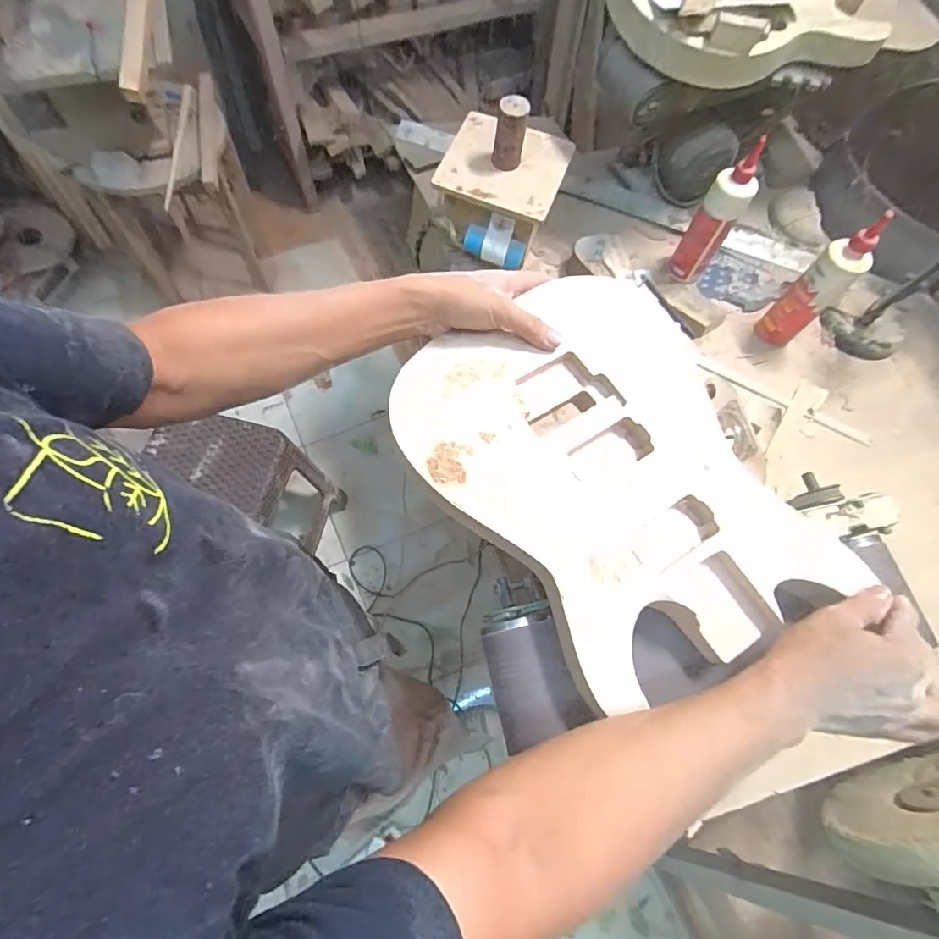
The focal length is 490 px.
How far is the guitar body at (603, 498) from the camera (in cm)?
44.4
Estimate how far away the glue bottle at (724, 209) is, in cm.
84.2
